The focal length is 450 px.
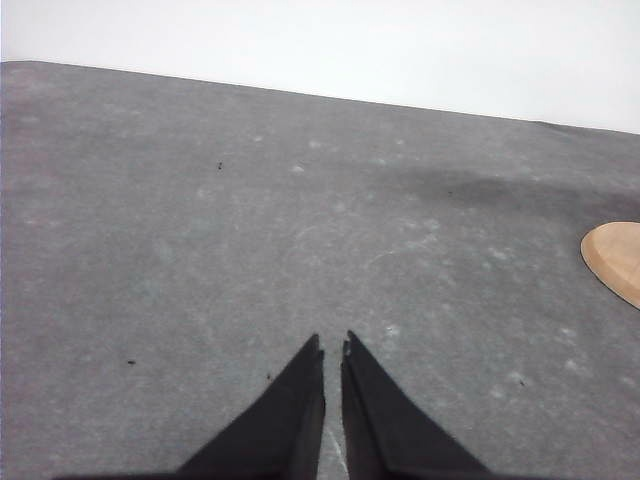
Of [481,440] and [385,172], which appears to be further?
[385,172]

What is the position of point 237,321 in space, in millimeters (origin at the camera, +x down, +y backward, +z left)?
(51, -280, 59)

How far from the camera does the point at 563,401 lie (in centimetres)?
26.3

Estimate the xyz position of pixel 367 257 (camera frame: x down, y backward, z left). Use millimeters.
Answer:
(14, -357, -27)

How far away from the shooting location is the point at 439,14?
2.113 ft

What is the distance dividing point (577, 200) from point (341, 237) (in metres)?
0.294

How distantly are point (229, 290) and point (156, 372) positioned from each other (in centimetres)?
7.5

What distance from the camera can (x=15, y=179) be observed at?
38.1 centimetres

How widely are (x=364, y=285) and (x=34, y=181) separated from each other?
0.290m

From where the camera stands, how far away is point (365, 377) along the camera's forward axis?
0.328ft

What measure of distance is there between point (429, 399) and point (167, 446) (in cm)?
13.6

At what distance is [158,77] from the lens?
26.31 inches

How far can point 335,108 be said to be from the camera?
2.170ft

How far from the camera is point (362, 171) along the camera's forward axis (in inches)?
19.38

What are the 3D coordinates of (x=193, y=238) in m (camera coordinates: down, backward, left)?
(-0.001, -0.346, 0.106)

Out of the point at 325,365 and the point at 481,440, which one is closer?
the point at 481,440

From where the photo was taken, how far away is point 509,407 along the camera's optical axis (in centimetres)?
25.4

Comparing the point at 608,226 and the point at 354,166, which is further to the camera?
the point at 354,166

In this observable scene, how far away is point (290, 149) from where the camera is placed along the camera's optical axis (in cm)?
51.3

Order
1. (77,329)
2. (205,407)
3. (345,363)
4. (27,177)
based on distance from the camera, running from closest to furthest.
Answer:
(345,363) → (205,407) → (77,329) → (27,177)

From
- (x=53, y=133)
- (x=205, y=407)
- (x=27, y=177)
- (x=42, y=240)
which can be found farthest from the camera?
(x=53, y=133)

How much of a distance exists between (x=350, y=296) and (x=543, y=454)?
0.472 ft

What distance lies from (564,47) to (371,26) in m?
0.289
